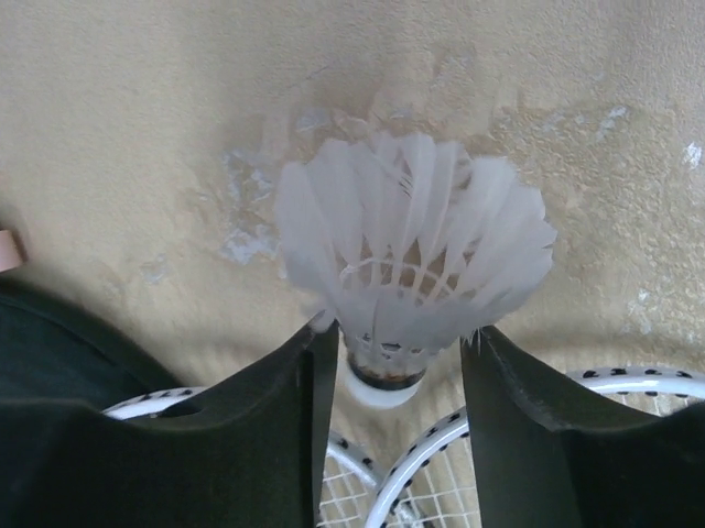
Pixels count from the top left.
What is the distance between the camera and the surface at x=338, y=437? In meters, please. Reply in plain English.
In this image, the depth of the surface at x=338, y=437 is roughly 0.175 meters.

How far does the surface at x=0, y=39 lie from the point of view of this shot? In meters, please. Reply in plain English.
The z-distance from the camera to the surface at x=0, y=39 is 0.194 meters.

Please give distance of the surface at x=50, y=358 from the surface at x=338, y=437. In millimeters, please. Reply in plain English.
The vector from the surface at x=50, y=358 to the surface at x=338, y=437 has a length of 120 millimeters.

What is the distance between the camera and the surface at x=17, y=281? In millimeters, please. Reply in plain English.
The surface at x=17, y=281 is at a depth of 222 millimeters.

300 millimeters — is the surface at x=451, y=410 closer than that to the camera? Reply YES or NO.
YES

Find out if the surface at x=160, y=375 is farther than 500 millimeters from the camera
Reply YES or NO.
NO

